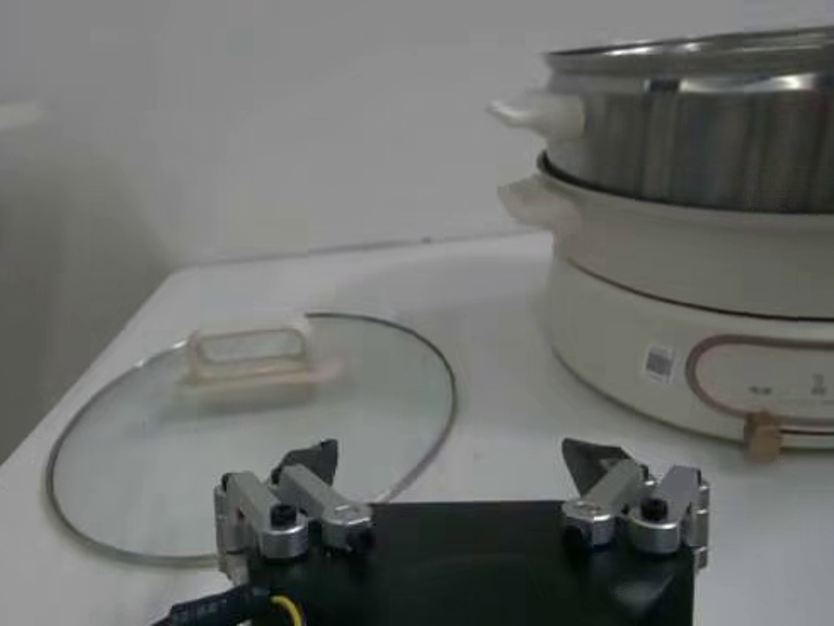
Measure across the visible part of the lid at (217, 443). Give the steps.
True size ≈ 28.1 cm
Edges: (52, 503), (444, 362)
Apparent size = √((444 - 52)² + (503 - 362)²) = 417 px
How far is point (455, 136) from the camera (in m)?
0.669
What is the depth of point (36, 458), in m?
0.384
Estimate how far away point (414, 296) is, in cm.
57.7
